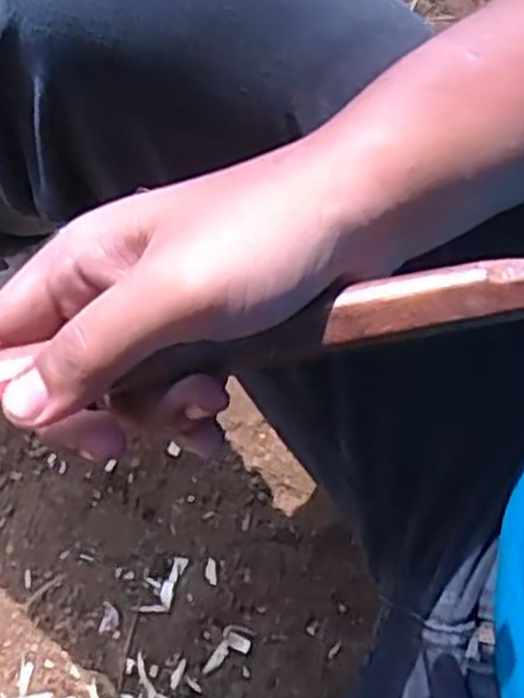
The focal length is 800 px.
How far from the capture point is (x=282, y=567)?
61.8 centimetres

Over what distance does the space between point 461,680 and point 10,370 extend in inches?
9.27

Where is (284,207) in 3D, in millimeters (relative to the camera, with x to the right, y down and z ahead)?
(6, -41, 224)

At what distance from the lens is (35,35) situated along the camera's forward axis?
25.9 cm

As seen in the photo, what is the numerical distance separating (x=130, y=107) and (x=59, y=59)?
0.029 meters

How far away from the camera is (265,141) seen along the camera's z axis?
275 mm

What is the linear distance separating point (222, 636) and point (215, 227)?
1.512 ft

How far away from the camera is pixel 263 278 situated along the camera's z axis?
8.58 inches

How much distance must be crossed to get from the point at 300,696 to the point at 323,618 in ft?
0.175

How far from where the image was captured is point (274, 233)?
220 millimetres

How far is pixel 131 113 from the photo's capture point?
270mm

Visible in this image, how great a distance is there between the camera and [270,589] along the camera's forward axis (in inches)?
24.36

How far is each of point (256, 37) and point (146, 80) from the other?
1.60 inches

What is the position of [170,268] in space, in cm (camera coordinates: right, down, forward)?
(-2.5, -2.3, 21.5)

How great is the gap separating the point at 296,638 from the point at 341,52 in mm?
458

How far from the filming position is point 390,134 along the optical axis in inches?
9.47

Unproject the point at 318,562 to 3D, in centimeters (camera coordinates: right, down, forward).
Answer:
(3.9, 14.9, 61.3)

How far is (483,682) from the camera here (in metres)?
0.358
